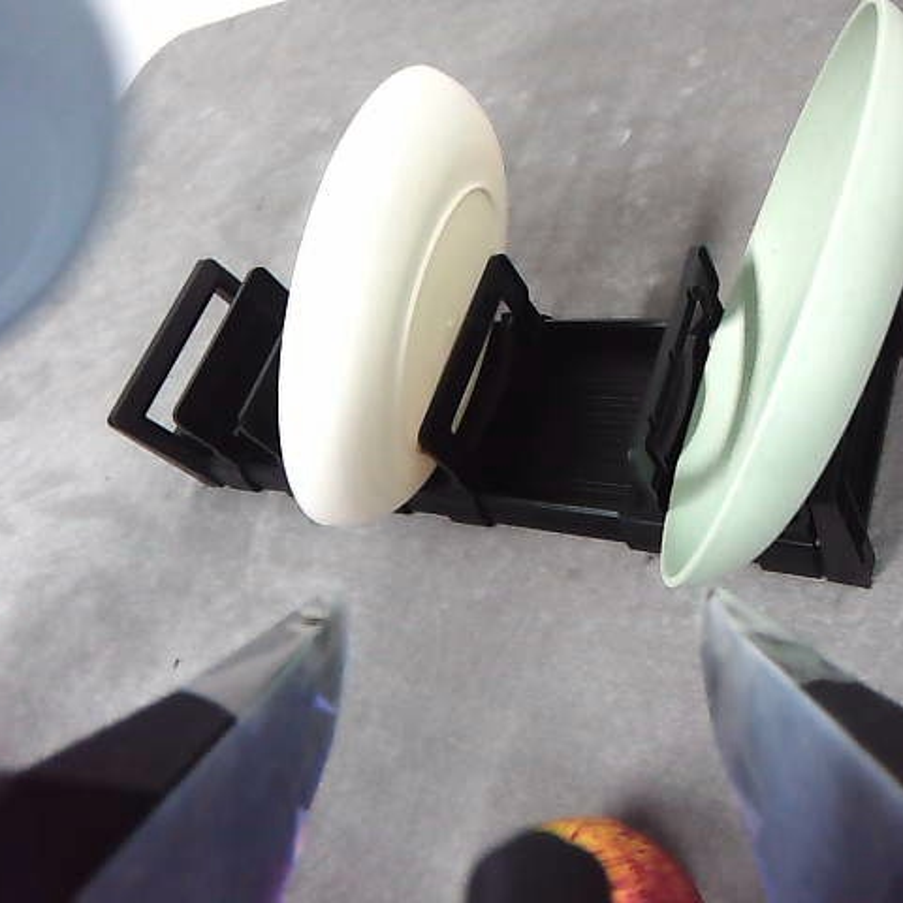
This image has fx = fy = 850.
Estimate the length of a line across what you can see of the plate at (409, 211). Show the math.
True size ~ 18.0 cm
Edge pixels: (315, 521), (453, 81)
Size in pixels = sqrt((453 - 315)**2 + (521 - 81)**2) = 461 px
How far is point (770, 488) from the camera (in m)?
0.219
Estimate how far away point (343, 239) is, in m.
0.281
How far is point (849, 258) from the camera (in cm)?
19.9
